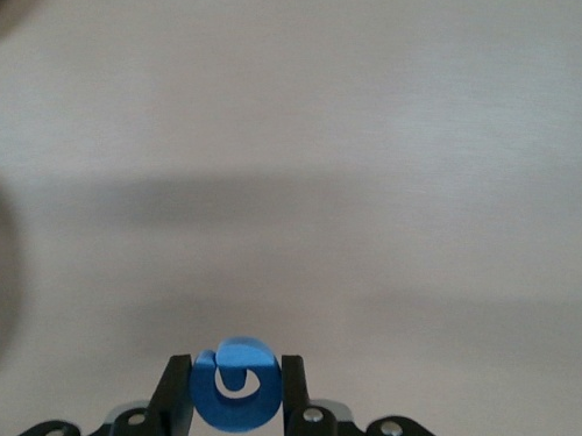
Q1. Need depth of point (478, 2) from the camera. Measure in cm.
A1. Approximately 23.4 cm.

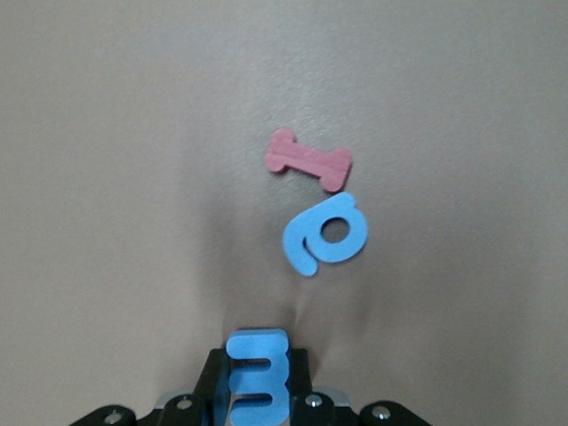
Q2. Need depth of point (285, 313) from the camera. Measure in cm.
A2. Approximately 15.9 cm.

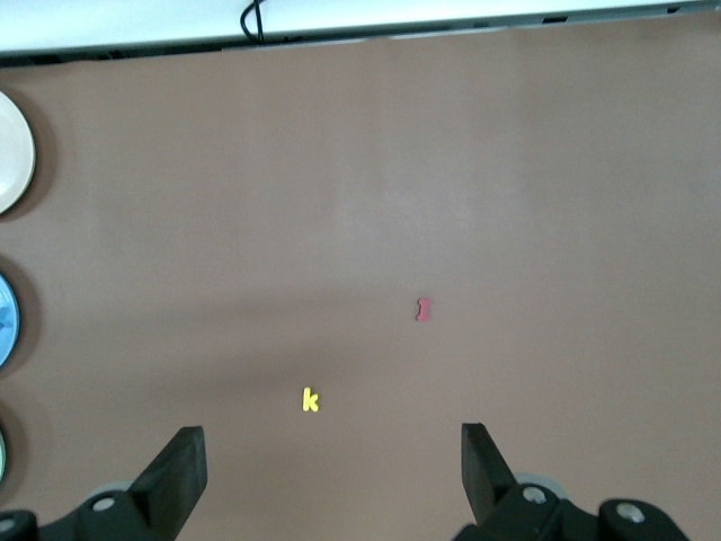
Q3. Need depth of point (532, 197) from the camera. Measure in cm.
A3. Approximately 63.9 cm.

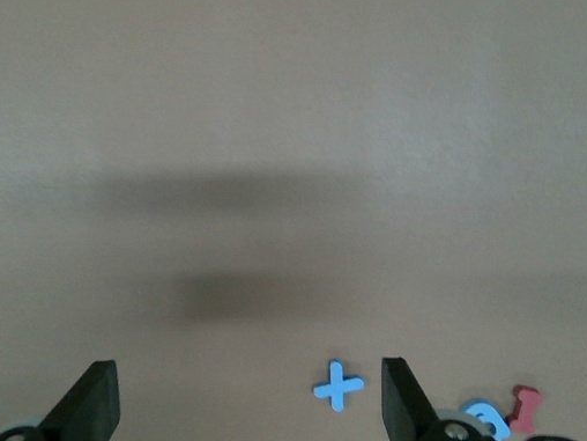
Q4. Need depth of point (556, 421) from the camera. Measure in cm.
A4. Approximately 34.0 cm.

